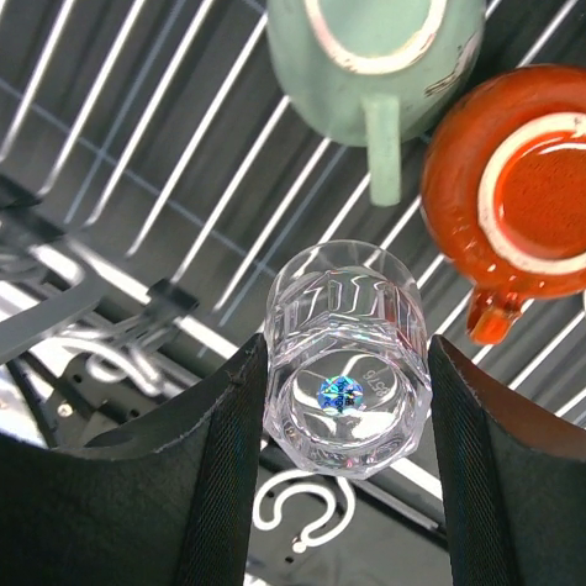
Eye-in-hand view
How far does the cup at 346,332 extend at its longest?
7.9 cm.

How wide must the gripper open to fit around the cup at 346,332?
4.6 cm.

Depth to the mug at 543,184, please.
15.1 cm.

